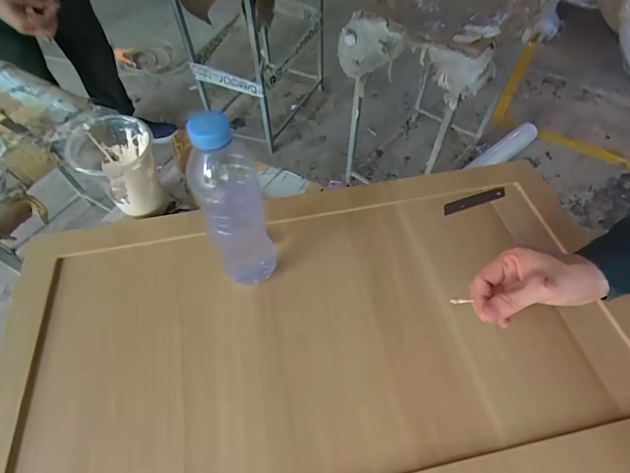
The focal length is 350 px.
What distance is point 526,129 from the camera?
54.96 inches

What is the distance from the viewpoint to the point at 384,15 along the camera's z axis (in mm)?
814

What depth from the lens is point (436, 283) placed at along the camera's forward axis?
46.7cm

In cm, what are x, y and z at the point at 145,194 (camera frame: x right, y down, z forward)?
(-21.8, -5.4, 45.4)

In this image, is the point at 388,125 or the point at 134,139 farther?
the point at 388,125

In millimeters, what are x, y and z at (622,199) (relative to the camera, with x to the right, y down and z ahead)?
(1091, -130, 1256)

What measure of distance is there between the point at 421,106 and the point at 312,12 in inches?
22.24

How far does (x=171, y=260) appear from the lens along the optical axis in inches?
17.53

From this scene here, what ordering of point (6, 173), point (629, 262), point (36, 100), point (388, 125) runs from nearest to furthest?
point (629, 262), point (6, 173), point (36, 100), point (388, 125)

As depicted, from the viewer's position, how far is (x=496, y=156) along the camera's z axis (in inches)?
51.70

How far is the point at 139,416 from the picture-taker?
1.231 ft

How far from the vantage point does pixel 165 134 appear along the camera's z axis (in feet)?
4.941

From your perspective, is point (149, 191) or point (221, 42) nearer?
point (149, 191)

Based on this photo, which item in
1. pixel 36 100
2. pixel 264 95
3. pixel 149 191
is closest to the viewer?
pixel 149 191

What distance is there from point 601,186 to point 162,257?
1526mm

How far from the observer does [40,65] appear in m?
1.230

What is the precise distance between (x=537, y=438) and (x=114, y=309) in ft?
1.534

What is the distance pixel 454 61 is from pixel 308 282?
62.8 centimetres

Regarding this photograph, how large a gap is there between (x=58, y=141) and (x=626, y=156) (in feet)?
6.106

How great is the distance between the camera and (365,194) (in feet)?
1.588

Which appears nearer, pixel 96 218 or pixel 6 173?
pixel 6 173

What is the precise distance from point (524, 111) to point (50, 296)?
1.749 m

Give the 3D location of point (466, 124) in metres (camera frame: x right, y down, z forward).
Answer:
(0.630, -0.466, 1.467)
